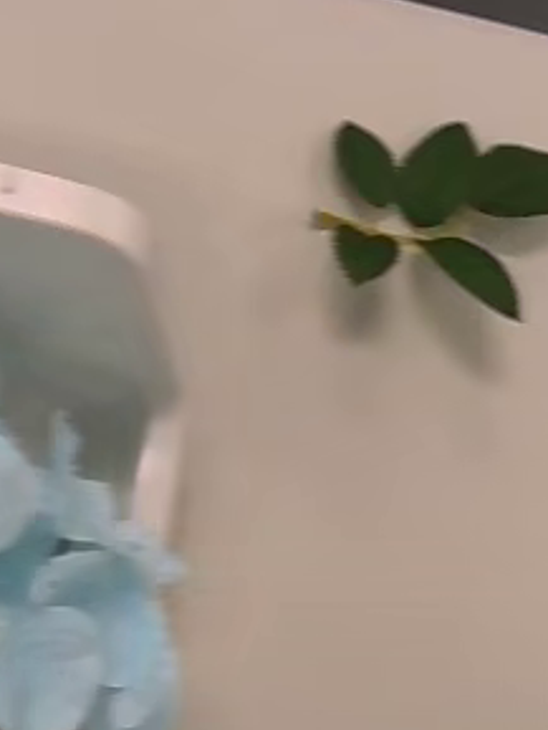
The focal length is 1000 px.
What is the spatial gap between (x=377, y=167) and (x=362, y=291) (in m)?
0.06

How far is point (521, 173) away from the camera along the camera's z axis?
0.46 m

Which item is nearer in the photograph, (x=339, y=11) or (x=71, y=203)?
(x=71, y=203)

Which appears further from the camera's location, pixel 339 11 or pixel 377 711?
pixel 339 11

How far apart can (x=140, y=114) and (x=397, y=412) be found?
163 millimetres

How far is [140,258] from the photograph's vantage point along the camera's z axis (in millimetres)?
280

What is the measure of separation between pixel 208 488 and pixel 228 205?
0.400 ft

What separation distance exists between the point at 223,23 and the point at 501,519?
245mm

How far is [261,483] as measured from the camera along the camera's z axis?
38.3 cm

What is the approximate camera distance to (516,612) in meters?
0.39

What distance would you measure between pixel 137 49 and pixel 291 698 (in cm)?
27.7

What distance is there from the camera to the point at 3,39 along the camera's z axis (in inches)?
16.74

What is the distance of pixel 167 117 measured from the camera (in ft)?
1.42

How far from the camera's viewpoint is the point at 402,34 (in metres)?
0.48

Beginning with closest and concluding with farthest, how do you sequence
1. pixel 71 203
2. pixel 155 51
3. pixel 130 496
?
1. pixel 71 203
2. pixel 130 496
3. pixel 155 51

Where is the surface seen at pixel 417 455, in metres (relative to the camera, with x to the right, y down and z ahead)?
(0.058, 0.038, 0.405)

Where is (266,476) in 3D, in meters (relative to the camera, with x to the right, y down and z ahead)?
(-0.003, 0.044, 0.384)

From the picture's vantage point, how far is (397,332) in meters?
0.42

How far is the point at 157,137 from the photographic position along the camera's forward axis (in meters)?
0.43

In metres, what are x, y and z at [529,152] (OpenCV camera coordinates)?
(0.113, -0.093, 0.465)

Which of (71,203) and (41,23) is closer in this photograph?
(71,203)

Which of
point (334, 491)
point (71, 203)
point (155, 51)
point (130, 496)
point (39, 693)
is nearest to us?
point (39, 693)
